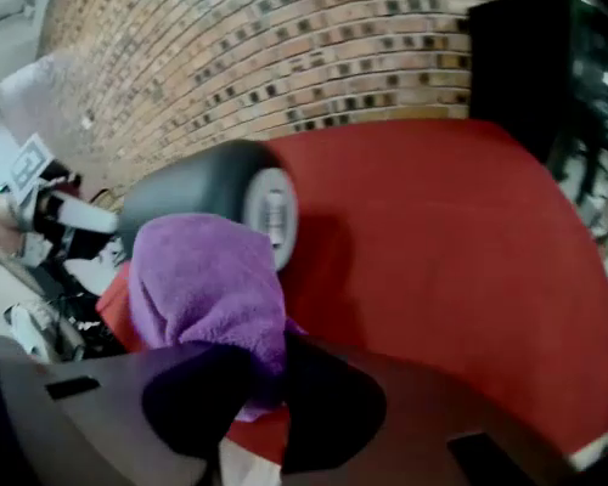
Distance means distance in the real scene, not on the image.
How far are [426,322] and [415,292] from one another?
0.093 feet

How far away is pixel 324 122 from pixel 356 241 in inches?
25.62

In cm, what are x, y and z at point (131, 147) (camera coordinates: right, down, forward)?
(-122.9, -71.0, 87.4)

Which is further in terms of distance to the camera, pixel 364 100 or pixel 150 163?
pixel 150 163

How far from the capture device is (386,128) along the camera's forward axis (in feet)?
1.237

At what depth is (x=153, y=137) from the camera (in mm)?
800

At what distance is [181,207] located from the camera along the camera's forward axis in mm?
96

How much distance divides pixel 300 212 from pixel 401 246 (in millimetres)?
138

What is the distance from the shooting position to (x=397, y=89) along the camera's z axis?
1.633 feet

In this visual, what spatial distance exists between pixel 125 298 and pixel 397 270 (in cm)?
38.9

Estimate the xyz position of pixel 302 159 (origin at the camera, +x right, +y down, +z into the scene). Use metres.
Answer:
(0.000, -0.175, 0.366)

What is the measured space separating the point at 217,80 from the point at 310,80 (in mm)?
396

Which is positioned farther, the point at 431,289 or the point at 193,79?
the point at 193,79

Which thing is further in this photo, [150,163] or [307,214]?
[150,163]

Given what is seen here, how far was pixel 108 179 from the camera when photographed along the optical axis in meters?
1.217

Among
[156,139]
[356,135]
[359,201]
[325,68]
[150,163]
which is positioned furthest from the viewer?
[150,163]

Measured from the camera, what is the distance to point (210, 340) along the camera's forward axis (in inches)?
3.03

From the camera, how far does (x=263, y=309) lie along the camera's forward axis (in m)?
0.098

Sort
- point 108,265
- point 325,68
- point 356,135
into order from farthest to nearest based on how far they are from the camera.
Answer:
point 108,265 > point 325,68 > point 356,135

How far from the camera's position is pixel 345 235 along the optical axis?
0.710 feet

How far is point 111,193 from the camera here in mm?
1294

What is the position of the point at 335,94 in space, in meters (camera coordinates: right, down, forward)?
(0.133, -0.532, 0.556)

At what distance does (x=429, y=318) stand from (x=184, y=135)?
3.901ft
